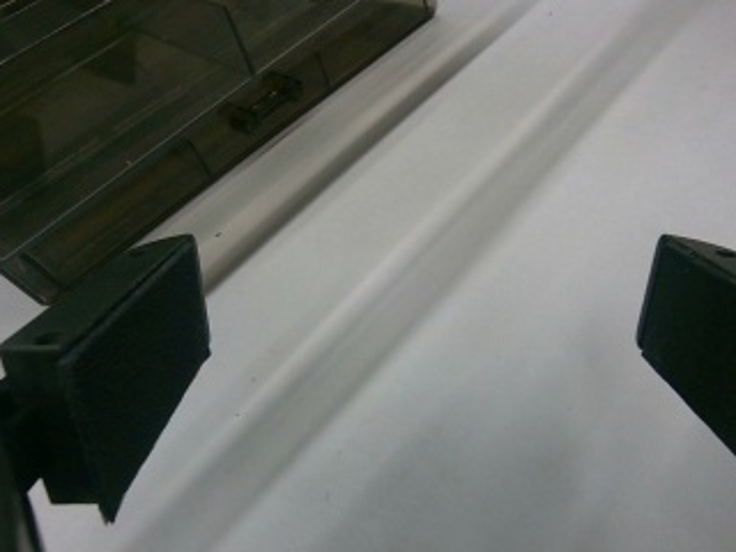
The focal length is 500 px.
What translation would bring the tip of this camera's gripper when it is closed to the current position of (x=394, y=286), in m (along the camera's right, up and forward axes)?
(-0.006, -0.001, 0.048)

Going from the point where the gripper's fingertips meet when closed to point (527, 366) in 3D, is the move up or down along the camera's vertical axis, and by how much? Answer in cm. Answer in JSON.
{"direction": "down", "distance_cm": 2.2}

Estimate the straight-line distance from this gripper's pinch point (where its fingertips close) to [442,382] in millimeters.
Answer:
36

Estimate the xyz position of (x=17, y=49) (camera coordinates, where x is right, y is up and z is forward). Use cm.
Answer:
(-10.8, 7.0, 15.7)

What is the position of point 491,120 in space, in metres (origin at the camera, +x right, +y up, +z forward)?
(0.050, 0.063, 0.200)

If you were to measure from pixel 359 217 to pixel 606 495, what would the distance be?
118mm

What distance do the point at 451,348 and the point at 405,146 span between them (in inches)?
3.83

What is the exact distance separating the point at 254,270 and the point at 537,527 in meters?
0.12

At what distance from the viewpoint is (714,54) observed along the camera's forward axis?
0.19m

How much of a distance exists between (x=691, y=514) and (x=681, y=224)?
0.274ft

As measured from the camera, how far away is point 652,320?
8.2cm

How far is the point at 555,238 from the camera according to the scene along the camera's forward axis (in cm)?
15.4

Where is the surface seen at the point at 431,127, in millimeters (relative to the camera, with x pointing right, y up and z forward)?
(27, 62, 207)

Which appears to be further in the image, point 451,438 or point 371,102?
point 371,102

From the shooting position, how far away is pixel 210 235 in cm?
20.0

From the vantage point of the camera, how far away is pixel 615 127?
0.18 m

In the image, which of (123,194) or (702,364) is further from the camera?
(123,194)

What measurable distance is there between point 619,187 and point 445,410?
0.312 ft

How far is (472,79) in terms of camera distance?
221 mm

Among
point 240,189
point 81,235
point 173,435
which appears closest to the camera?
point 173,435

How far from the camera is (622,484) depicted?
0.11 m

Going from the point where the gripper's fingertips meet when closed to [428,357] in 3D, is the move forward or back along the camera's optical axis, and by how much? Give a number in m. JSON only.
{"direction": "forward", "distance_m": 0.029}

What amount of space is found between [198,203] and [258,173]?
0.03 metres

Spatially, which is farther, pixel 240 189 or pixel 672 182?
pixel 240 189

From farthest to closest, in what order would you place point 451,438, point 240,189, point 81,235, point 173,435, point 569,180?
1. point 240,189
2. point 81,235
3. point 569,180
4. point 173,435
5. point 451,438

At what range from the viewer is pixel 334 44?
23.1 cm

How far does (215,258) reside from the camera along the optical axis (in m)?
0.19
